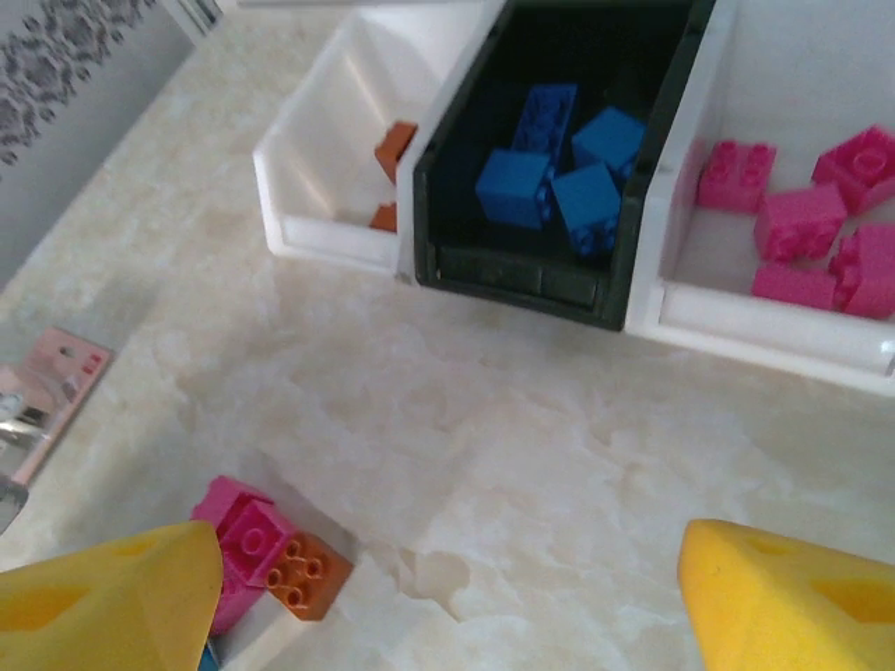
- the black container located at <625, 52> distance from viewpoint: 0.32 meters
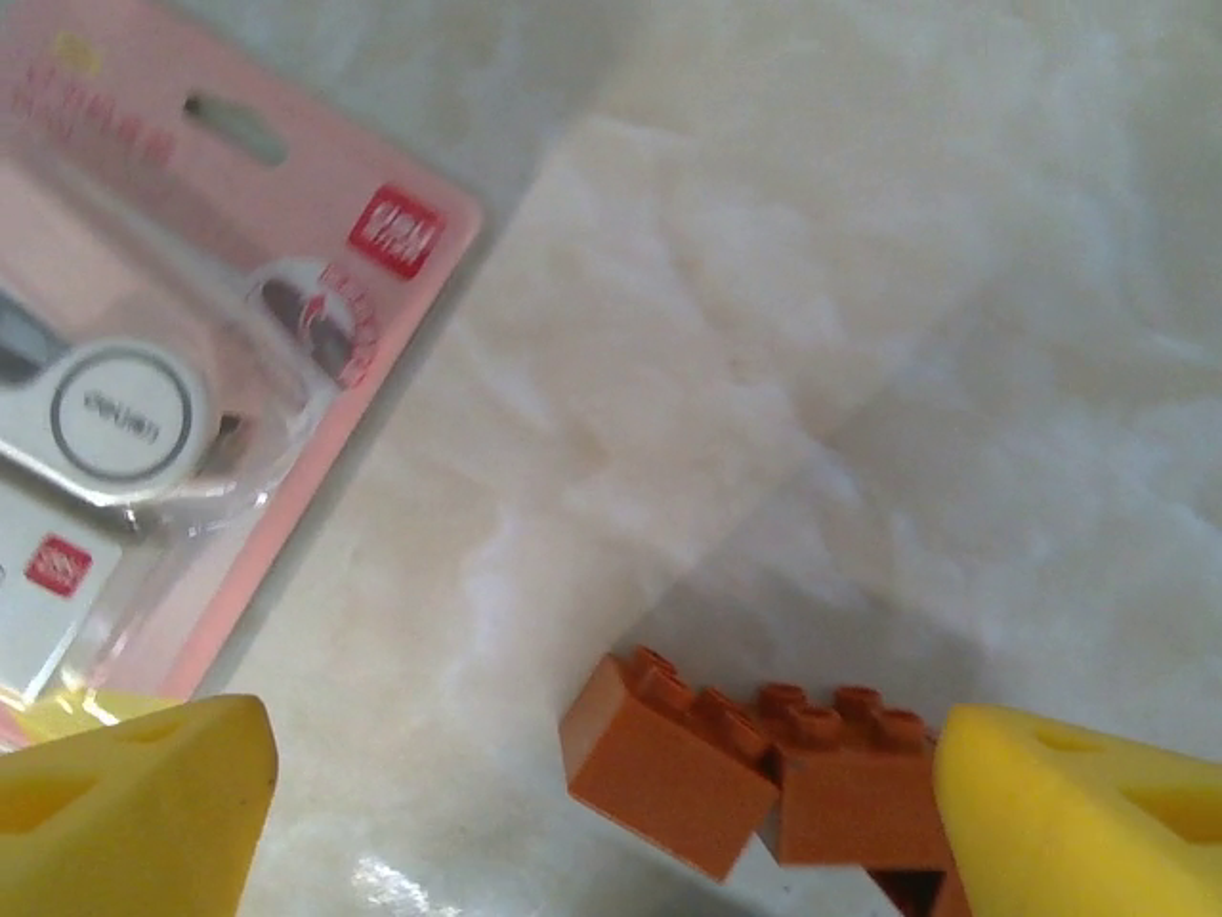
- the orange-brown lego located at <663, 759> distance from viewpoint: 0.13 meters
